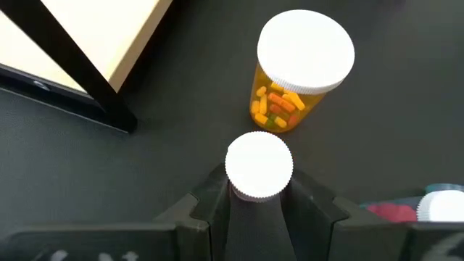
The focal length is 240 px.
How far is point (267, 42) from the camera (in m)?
0.112
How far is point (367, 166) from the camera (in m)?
0.159
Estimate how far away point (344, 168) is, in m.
0.158
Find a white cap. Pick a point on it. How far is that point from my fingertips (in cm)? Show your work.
Where the fingertips would meet: at (255, 173), depth: about 11.0 cm
White cap: at (305, 43), depth: about 11.2 cm
Forward = object depth - fingertip depth = 11.2 - 11.0 = 0.2 cm
Right of the fingertips: about 2.4 cm
Down from the fingertips: about -6.2 cm
Distance = sqrt(forward^2 + right^2 + down^2) = sqrt(0.2^2 + 2.4^2 + (-6.2)^2) = 6.7 cm
